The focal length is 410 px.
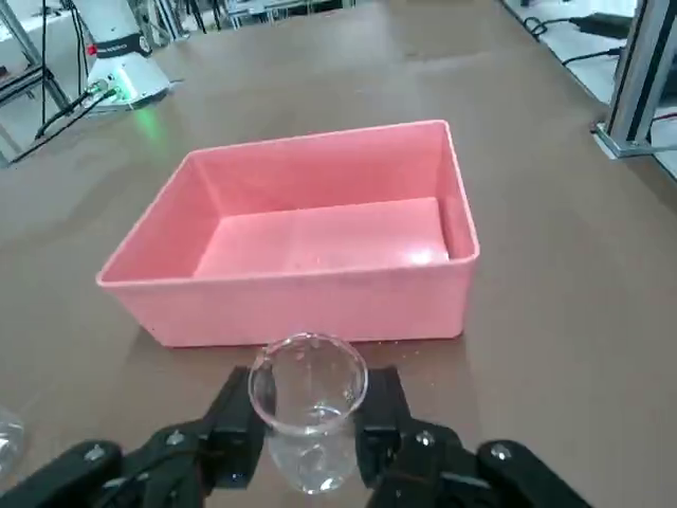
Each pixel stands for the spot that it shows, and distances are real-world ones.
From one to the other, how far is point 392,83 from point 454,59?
0.17 meters

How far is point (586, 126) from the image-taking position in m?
0.61

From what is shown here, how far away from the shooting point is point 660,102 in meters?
0.61

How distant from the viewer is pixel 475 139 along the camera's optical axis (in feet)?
2.07

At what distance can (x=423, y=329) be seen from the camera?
360 mm

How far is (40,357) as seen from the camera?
436mm

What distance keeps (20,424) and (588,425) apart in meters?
0.48

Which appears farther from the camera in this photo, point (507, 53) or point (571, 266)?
point (507, 53)

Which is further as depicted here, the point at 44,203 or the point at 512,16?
the point at 512,16

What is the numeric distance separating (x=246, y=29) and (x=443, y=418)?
1.65 meters

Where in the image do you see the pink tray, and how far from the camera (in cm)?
(317, 301), 33.7 cm

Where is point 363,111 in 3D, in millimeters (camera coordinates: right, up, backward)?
(41, 280, -781)

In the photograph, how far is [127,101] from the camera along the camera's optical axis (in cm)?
102.8

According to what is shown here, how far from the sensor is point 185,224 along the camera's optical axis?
48.6cm

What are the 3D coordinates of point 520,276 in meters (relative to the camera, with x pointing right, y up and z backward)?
(0.179, -0.018, -0.409)

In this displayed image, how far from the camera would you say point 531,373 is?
13.05 inches

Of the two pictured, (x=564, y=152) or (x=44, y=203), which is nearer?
(x=564, y=152)

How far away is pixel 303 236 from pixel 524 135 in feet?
1.23
